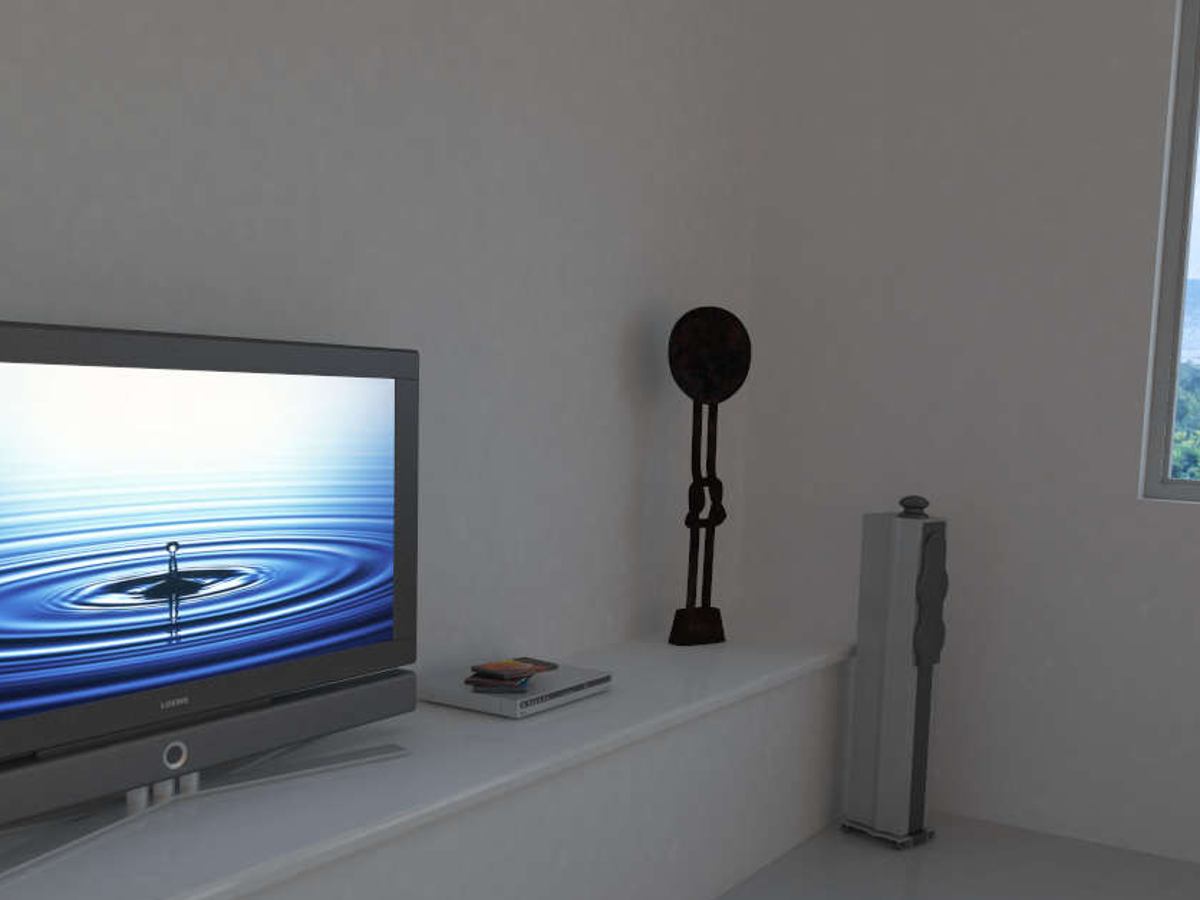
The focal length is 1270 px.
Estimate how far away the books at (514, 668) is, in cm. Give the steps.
Endpoints: (473, 676), (553, 662)
Physical size ≈ 21.9 cm
Size in the image = √((553 - 473)² + (676 - 662)²) = 81 px
Depth = focal length × physical size / size in the image = 1270 × 21.9 / 81 = 343.4 cm
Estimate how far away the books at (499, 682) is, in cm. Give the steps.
Endpoints: (464, 680), (529, 681)
Physical size ≈ 17.2 cm
Size in the image = √((529 - 464)² + (681 - 680)²) = 65 px
Depth = focal length × physical size / size in the image = 1270 × 17.2 / 65 = 336.1 cm
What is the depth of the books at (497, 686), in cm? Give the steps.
Endpoints: (472, 689), (528, 686)
Physical size ≈ 14.8 cm
Size in the image = √((528 - 472)² + (689 - 686)²) = 56 px
Depth = focal length × physical size / size in the image = 1270 × 14.8 / 56 = 335.6 cm
